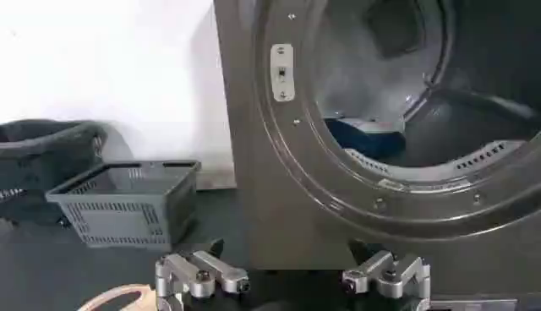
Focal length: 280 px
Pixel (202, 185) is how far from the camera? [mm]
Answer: 681 mm
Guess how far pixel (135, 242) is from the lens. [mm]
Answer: 478 mm
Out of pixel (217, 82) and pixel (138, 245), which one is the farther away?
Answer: pixel (217, 82)
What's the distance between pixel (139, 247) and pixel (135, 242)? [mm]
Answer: 9 mm
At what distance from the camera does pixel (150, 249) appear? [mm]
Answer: 474 mm
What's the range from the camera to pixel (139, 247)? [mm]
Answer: 480 mm
